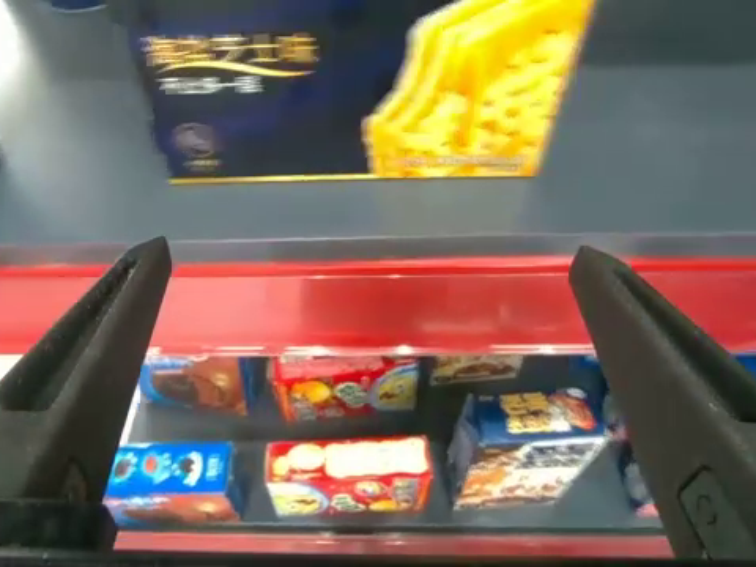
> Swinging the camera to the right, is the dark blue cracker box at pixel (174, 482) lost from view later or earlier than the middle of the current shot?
Earlier
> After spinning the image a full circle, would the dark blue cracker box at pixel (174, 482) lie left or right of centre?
Left
